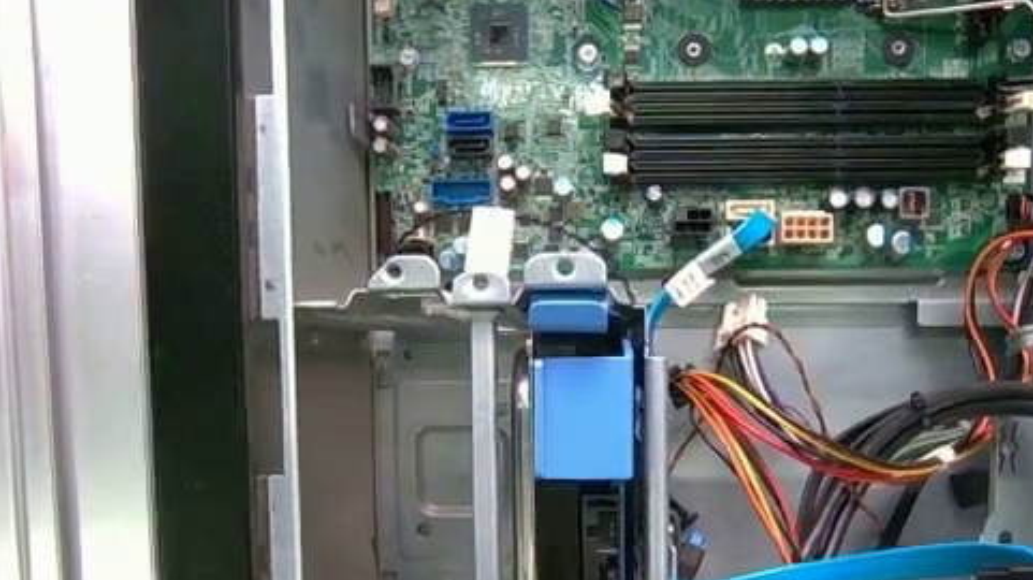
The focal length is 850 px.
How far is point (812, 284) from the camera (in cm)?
32.8
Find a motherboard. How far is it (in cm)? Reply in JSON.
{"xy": [641, 69], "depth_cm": 31.4}
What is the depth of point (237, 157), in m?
0.17
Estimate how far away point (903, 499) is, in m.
0.34
